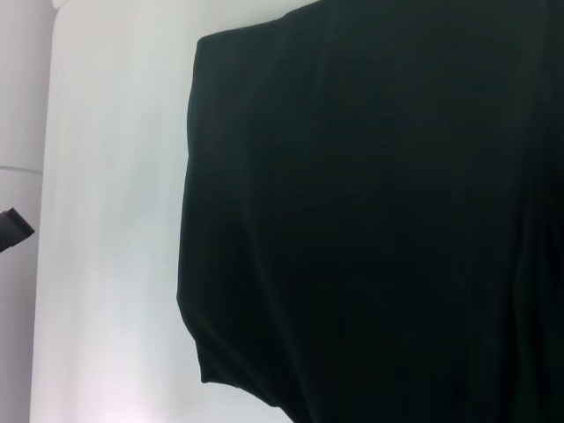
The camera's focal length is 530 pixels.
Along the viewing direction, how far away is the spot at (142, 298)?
about 49.8 cm
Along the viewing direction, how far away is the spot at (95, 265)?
about 58.8 cm
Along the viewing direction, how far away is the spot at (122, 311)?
about 52.8 cm
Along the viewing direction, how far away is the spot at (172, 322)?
about 45.2 cm
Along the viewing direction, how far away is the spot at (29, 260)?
about 80.8 cm
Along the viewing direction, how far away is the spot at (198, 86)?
about 36.5 cm
